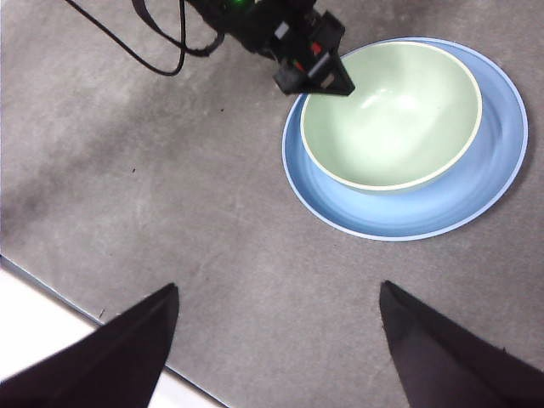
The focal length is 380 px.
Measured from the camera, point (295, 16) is 11 in away.
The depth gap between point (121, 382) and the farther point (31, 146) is 17 in.
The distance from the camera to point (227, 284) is 14 in.
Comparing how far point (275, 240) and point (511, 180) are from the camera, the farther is point (275, 240).
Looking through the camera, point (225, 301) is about 14 in away.
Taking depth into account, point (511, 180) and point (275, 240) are 8 in apart.
